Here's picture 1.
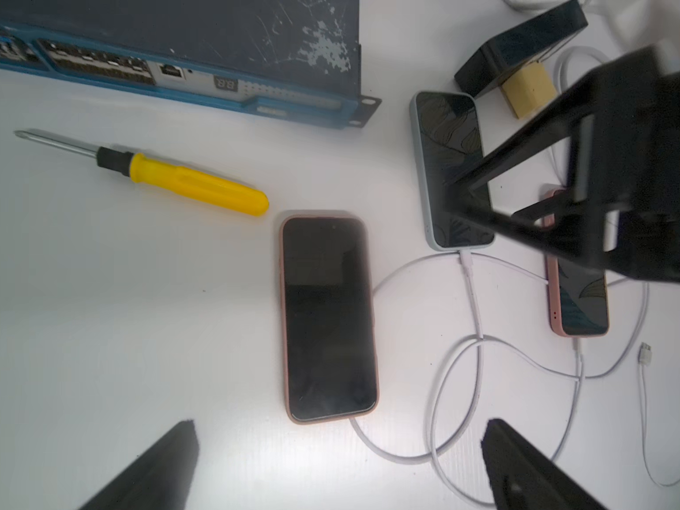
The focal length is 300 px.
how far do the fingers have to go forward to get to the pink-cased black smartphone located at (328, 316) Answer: Around 131 mm forward.
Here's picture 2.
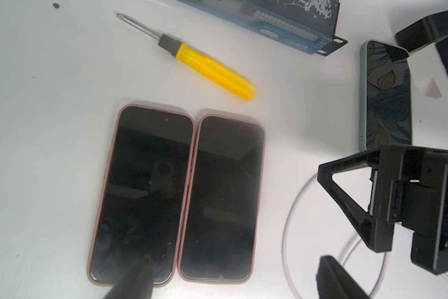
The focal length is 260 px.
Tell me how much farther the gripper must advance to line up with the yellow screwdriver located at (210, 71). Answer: Still 199 mm.
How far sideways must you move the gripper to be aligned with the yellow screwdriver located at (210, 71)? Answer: It comes to 24 mm left.
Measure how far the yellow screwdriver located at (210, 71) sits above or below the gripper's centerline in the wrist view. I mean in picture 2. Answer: Go 11 mm up.
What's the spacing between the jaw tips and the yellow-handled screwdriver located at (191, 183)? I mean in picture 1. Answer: 187 mm in a straight line.
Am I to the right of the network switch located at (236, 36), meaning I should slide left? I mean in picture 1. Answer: Yes.
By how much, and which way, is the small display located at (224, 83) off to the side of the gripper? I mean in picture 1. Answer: I'd say 83 mm left.
